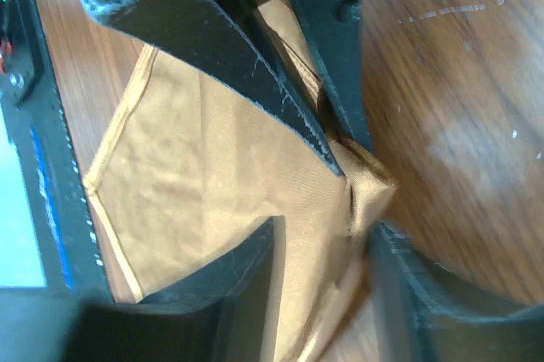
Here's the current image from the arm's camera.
How far is the cloth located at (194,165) laterally from where the fingertips are? Answer in a sentence. -> The side offset from the fingertips to the cloth works out to 0.088 m to the left.
Along the gripper's pointing direction, would the cloth lie beyond a 0.2 m advance? True or false? -> false
